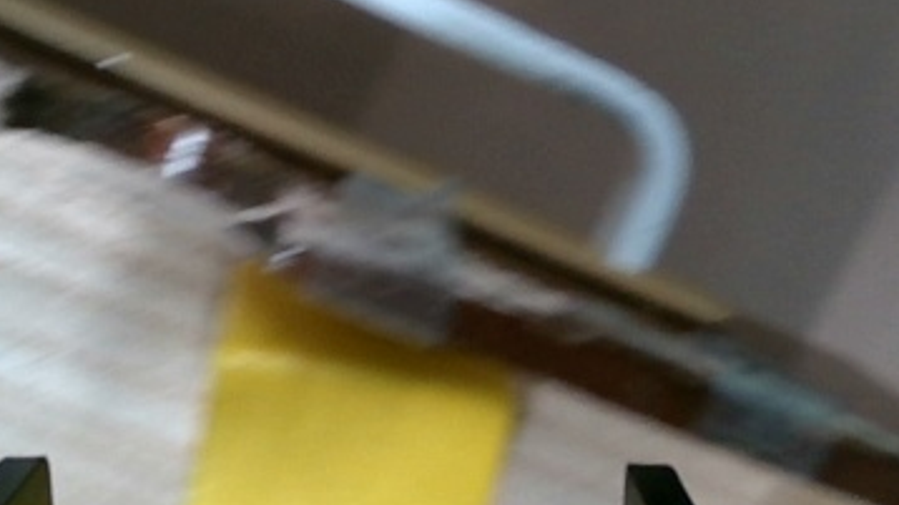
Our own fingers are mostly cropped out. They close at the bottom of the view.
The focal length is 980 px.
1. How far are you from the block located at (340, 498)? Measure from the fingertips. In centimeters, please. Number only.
0.3
